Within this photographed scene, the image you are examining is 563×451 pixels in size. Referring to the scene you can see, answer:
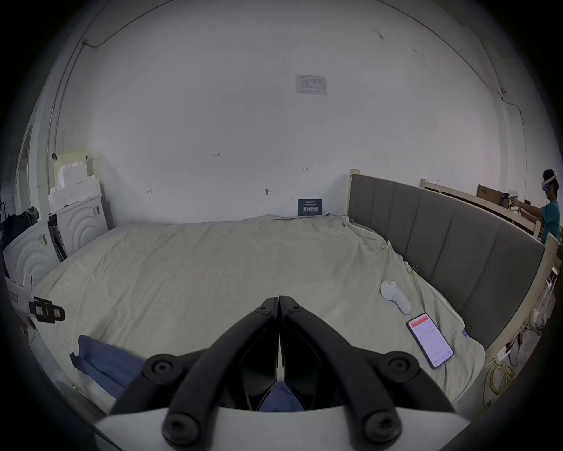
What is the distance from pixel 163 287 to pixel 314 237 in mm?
672

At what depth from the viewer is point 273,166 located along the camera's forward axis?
3.565ft

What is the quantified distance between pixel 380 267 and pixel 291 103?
1.099m

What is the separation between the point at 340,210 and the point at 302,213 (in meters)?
0.300

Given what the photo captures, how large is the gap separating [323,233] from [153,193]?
1.308m

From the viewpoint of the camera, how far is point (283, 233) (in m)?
0.859

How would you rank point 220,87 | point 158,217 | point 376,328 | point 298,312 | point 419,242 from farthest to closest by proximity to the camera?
point 158,217
point 220,87
point 419,242
point 376,328
point 298,312

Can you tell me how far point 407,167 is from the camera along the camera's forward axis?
1118mm

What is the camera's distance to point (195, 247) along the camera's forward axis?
0.731m

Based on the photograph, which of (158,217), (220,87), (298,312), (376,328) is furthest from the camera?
(158,217)

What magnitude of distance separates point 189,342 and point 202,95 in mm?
1370

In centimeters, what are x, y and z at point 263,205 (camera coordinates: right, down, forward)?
(-13.0, -14.8, 117.6)

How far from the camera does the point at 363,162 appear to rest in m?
1.101

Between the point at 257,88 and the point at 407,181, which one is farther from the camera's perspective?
the point at 407,181

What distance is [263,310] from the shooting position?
8.7cm

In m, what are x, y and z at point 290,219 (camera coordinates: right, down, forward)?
(0.054, -0.040, 1.098)

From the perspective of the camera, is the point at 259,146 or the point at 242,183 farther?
the point at 242,183

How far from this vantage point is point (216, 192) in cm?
111.8

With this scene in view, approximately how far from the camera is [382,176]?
1.145m

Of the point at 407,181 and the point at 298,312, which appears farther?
the point at 407,181

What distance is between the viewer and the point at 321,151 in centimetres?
106.5

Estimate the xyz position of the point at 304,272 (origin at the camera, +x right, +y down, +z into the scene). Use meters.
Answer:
(0.078, 0.160, 0.553)

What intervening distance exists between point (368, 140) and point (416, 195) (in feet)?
2.604
